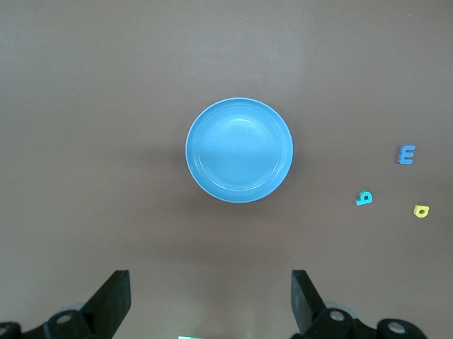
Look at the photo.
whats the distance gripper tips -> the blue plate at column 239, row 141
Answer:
around 37.5 centimetres
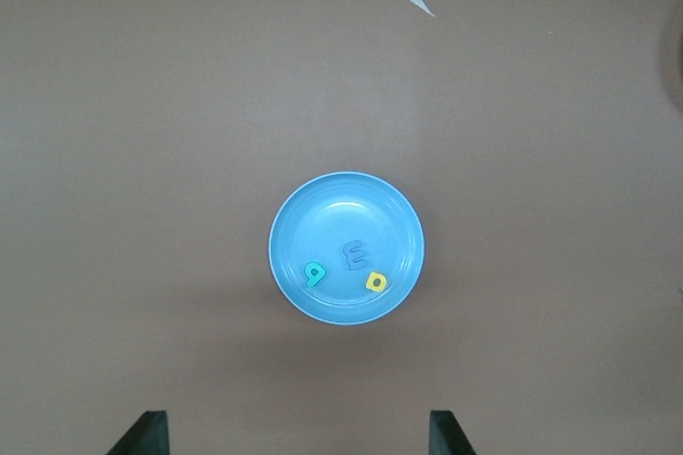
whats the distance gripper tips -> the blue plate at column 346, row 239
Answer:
around 42.4 centimetres
